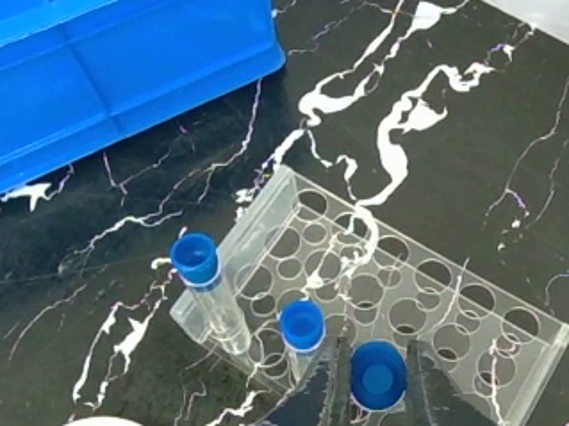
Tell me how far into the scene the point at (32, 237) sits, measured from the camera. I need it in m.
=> 0.327 metres
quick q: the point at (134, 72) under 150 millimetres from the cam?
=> nope
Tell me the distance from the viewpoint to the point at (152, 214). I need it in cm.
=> 32.6 centimetres
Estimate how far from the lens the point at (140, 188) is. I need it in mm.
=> 333 millimetres
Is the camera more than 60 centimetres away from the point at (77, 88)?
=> nope
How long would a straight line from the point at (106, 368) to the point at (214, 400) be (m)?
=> 0.048 metres
